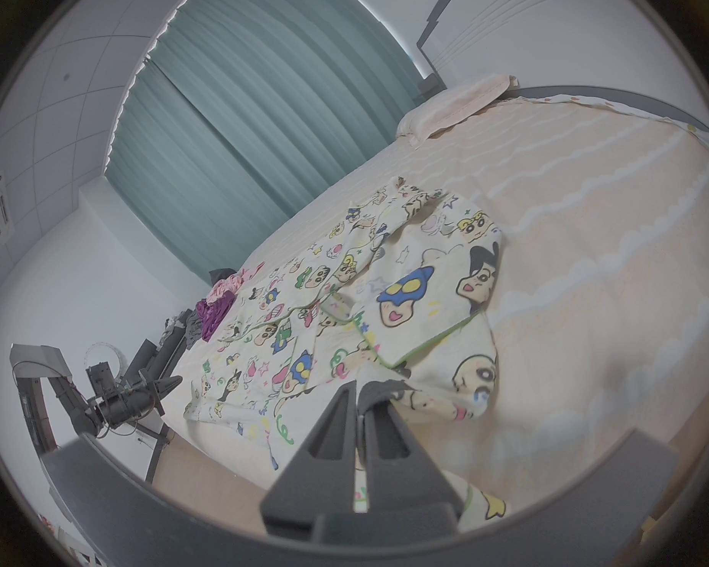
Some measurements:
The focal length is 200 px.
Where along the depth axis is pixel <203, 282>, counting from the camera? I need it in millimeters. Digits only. 2370
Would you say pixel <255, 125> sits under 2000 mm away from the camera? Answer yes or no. yes
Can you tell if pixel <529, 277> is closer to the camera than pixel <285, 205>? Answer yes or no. yes
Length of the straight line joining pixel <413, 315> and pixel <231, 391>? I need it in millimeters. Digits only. 315
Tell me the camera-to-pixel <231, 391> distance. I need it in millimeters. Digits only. 267
